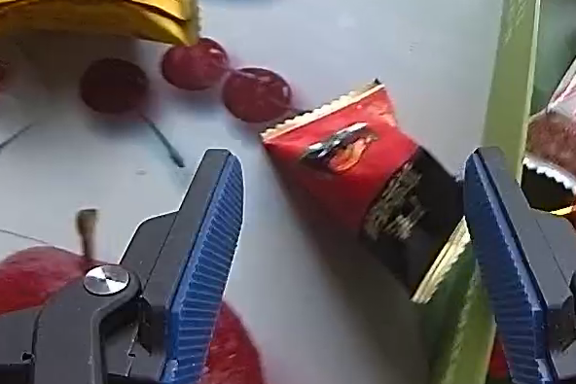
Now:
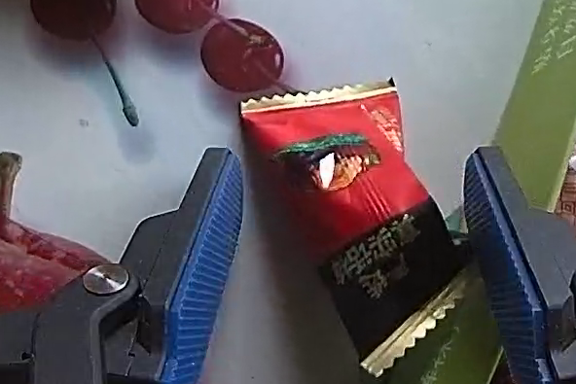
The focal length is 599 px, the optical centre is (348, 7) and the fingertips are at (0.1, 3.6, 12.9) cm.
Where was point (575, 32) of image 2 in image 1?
[524, 1]
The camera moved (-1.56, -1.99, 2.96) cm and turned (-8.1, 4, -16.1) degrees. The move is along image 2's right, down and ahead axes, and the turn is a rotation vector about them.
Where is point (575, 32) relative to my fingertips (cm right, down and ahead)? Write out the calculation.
In image 1: (524, 1)
Lens distortion: noticeable, but triangulation still works here
Without the rotation = (524, 1) rotated by (8.1, -4, 16.1) degrees = (487, -39)
Disparity in x = 487 - 575 = -88 px
Pixels from centre = 487 - 348 = 139 px
Depth = (focal length * move right - pixels from centre * move ahead) / disparity = (599 * (-1.56) - 139 * 2.96) / (-88) = (-934.44 - 411.44) / (-88) = -1345.88 / (-88) = 15.3 cm
Right of the camera ≈ 6.1 cm
Down from the camera ≈ 0.7 cm
Offset = (right, down, depth) - fingertips = (6.1, 0.7, 15.3) - (0.1, 3.6, 12.9) = (6.0, -2.9, 2.4) cm
Between the fingers? no
